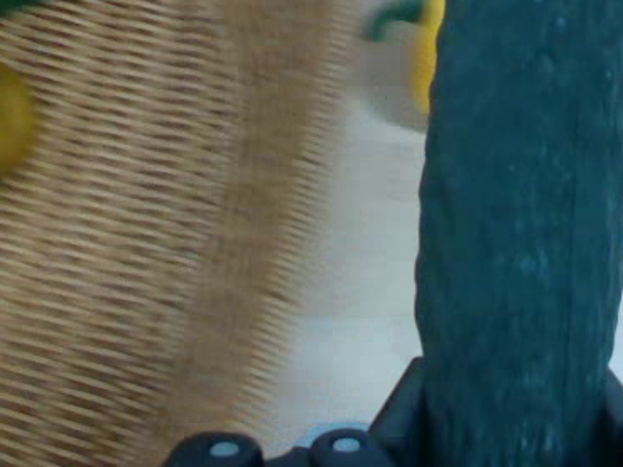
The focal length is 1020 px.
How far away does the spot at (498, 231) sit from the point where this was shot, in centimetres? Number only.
16.0
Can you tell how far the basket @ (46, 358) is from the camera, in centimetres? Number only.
36.3
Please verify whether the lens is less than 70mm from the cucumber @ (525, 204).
no
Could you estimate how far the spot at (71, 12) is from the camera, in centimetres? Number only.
39.5
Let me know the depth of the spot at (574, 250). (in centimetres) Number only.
15.9
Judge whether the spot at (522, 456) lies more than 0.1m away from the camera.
yes
